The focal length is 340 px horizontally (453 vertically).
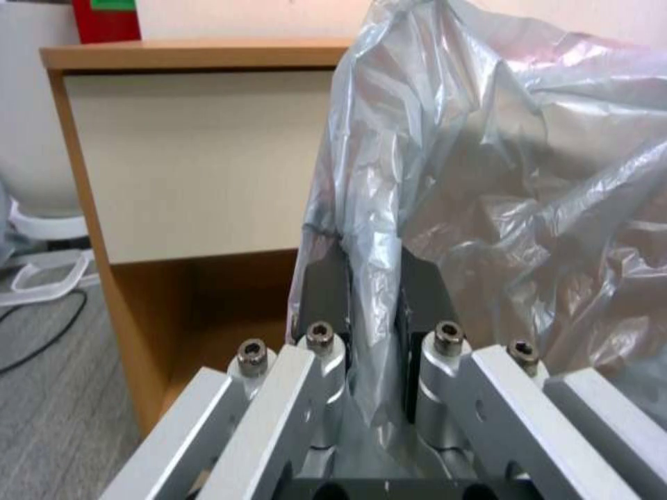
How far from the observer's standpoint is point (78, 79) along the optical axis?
29.7 cm

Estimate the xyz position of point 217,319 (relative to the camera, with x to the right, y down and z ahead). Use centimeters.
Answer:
(-21.5, 10.1, 63.2)

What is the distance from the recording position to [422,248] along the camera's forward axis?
157 mm

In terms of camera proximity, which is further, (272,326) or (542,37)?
(272,326)

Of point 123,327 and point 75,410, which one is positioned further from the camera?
point 75,410

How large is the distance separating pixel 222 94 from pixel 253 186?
0.243 ft

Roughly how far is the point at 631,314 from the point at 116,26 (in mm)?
885

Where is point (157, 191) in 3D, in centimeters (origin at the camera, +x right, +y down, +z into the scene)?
(-17.9, -4.4, 34.2)

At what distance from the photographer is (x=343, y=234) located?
0.122 m

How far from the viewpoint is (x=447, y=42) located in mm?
134

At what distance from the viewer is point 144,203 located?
1.131 ft

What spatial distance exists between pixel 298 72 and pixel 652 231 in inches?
10.89

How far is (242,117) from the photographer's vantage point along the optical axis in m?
0.332

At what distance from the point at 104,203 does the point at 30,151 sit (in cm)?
70.3

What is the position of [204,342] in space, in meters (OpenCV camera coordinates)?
(-0.224, 0.123, 0.587)

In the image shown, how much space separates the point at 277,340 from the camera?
59.8cm

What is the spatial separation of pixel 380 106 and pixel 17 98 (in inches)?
39.50

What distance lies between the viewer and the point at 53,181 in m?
0.848

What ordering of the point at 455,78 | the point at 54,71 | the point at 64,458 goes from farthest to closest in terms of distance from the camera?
the point at 64,458, the point at 54,71, the point at 455,78

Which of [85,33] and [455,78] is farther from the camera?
[85,33]

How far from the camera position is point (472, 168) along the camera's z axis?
146mm

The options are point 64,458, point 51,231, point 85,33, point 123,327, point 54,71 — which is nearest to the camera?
point 54,71

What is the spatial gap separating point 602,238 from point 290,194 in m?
0.275
